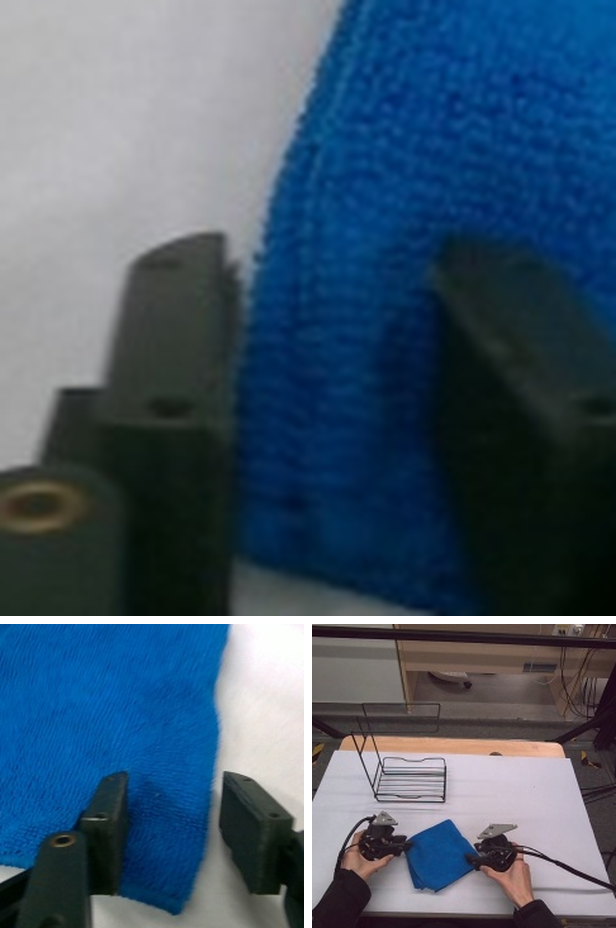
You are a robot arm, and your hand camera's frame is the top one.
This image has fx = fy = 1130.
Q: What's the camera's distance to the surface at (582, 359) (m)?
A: 0.083 m.
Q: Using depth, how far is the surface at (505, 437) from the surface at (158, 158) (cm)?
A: 6.5 cm.
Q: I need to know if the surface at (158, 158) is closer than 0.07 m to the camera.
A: No.
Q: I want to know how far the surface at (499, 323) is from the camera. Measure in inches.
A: 3.5 in.
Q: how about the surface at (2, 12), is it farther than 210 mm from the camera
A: No.
